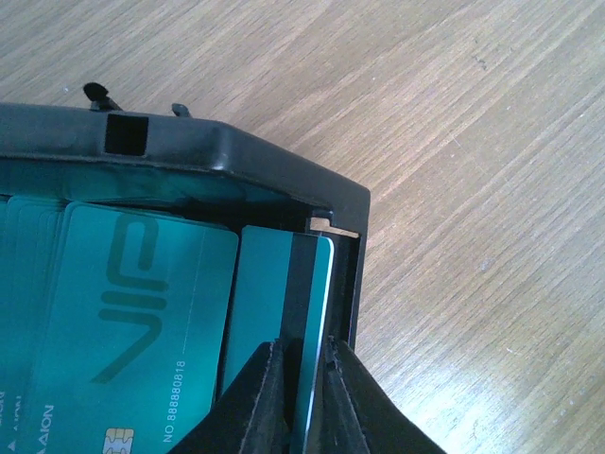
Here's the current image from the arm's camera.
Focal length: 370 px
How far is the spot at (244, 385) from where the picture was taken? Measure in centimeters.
6.9 cm
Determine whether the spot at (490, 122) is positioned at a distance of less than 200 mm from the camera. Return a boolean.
True
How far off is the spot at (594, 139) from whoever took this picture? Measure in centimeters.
15.5 cm
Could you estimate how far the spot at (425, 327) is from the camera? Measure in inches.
5.8 in
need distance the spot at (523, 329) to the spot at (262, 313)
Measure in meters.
0.112 m
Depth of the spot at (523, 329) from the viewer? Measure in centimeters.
15.0 cm
